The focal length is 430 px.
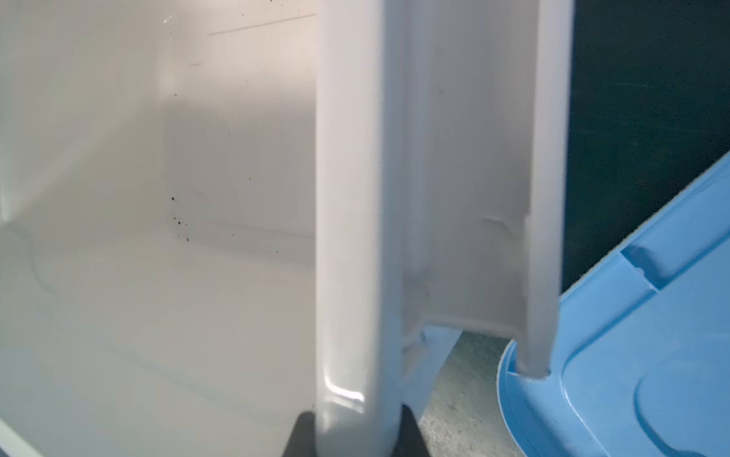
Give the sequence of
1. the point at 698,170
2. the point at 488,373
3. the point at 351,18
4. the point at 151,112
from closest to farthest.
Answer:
1. the point at 351,18
2. the point at 698,170
3. the point at 488,373
4. the point at 151,112

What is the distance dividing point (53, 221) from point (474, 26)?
1.052 feet

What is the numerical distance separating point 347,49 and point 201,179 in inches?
11.56

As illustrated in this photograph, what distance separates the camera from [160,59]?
340 millimetres

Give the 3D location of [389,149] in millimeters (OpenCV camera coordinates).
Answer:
(4, -13, 71)

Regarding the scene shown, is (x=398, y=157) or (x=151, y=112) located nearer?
(x=398, y=157)

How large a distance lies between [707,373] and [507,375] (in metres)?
0.079

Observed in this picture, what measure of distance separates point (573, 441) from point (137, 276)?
0.252 metres

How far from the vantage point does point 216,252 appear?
30.6 centimetres

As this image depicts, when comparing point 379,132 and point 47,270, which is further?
point 47,270

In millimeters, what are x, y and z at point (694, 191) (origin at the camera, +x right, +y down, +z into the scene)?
(133, -15, 181)

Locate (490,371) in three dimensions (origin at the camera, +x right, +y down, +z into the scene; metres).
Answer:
(0.066, 0.069, 0.241)

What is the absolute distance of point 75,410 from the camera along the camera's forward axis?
15.3cm

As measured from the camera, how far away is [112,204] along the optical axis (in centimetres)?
32.2

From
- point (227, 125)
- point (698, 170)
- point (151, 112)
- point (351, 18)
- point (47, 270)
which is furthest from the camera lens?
point (151, 112)

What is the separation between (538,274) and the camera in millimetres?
89

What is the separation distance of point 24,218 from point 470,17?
12.71 inches

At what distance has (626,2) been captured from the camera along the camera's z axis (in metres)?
0.193

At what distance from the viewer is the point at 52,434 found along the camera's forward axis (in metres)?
0.142

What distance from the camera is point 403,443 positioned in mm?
83

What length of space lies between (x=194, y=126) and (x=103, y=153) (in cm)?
7.0

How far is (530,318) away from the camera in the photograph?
3.57 inches

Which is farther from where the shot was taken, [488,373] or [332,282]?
[488,373]
